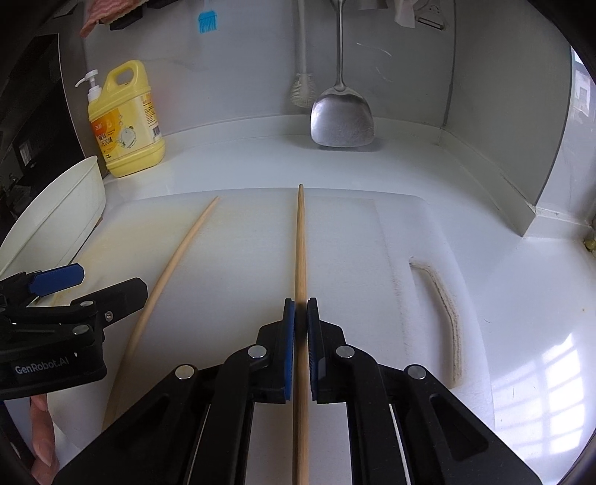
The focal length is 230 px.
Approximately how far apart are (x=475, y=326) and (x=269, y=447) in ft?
0.48

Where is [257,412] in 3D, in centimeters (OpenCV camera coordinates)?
(-2.1, 7.9, 9.4)

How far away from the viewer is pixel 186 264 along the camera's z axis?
0.16 m

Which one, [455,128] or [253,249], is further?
[455,128]

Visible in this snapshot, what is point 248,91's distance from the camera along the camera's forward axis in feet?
1.06

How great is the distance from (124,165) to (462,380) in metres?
0.54

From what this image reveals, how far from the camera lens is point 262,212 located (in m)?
0.20

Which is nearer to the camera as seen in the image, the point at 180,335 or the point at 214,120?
the point at 180,335

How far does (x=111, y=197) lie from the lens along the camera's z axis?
0.936 feet

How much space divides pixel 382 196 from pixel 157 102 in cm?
44.4

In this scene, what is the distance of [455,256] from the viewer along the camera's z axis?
0.17 meters

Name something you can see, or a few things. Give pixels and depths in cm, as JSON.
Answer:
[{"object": "cutting board", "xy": [373, 231], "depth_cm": 17.8}]

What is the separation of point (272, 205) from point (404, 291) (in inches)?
5.23

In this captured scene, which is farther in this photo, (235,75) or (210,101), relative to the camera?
(210,101)

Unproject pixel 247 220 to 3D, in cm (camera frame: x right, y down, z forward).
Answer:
(-4.4, -2.9, 19.0)

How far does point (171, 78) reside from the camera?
28.0cm

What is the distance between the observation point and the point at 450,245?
0.18m

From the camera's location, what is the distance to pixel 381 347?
0.12m
